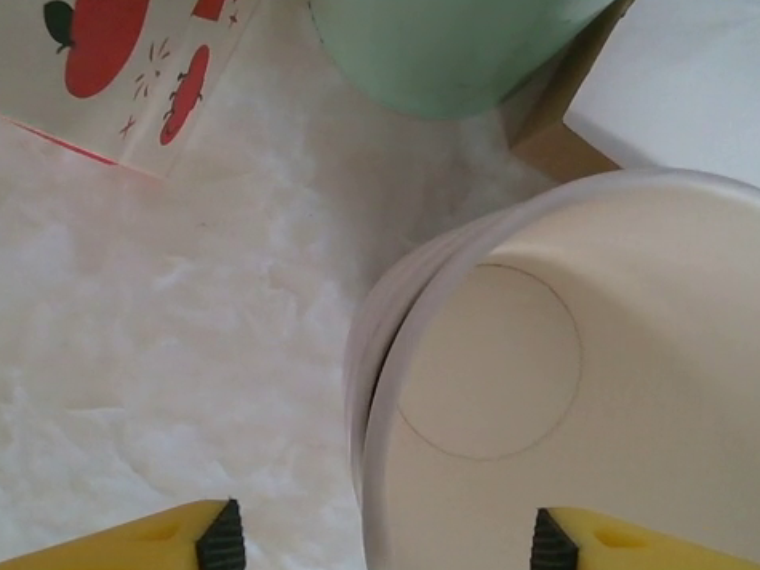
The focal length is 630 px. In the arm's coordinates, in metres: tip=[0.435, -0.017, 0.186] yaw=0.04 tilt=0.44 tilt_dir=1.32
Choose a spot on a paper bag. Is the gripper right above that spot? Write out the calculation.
Paper bag: pixel (76, 28)
Where the gripper would land: (390, 534)
Offset right in the picture ≈ -0.060 m
Offset up in the picture ≈ 0.090 m
Picture right, in the arm's axes = (cos(yaw), sin(yaw)) = (cos(0.04), sin(0.04)) = (0.999, 0.040)
Picture up, in the arm's axes = (-sin(yaw), cos(yaw)) = (-0.040, 0.999)
Move = offset right × picture right + offset up × picture up = -0.060 × (0.999, 0.040) + 0.090 × (-0.040, 0.999) = (-0.064, 0.088) m
Target = tip + move = (0.435, -0.017) + (-0.064, 0.088) = (0.371, 0.071) m
Length of the move = √((-0.064)² + 0.088²) = 0.109 m
Lined up (within 0.02 m)? 0.109 ≥ 0.02, so no
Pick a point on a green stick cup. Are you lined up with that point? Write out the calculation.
Green stick cup: pixel (444, 12)
Where the gripper would land: (390, 534)
Offset right in the picture ≈ 0.022 m
Offset up in the picture ≈ 0.105 m
Picture right, in the arm's axes = (cos(yaw), sin(yaw)) = (cos(0.04), sin(0.04)) = (0.999, 0.040)
Picture up, in the arm's axes = (-sin(yaw), cos(yaw)) = (-0.040, 0.999)
Move = offset right × picture right + offset up × picture up = 0.022 × (0.999, 0.040) + 0.105 × (-0.040, 0.999) = (0.018, 0.106) m
Target = tip + move = (0.435, -0.017) + (0.018, 0.106) = (0.453, 0.089) m
Length of the move = √(0.018² + 0.106²) = 0.108 m
Lined up (within 0.02 m)? 0.108 ≥ 0.02, so no
